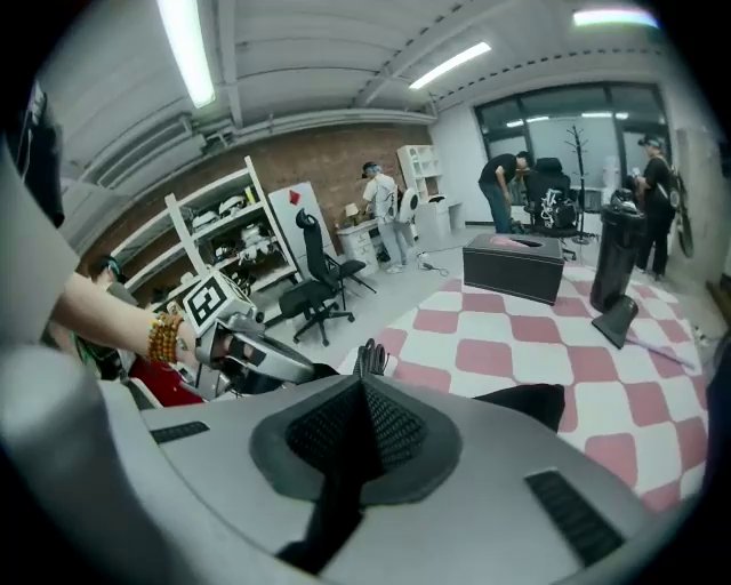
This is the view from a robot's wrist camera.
Depth to the spot at (410, 370), please.
Answer:
about 246 millimetres
Compare the depth of the spot at (488, 251) and the spot at (475, 350). Which is farther?
Answer:
the spot at (488, 251)
How far does the spot at (259, 371) lie from the point of view of this shot?
Answer:
about 170 millimetres
how far is it the spot at (305, 233) to the spot at (240, 383)
Answer:
about 1627 millimetres
What is the distance between the camera and the spot at (240, 383)?
Answer:
about 190 millimetres
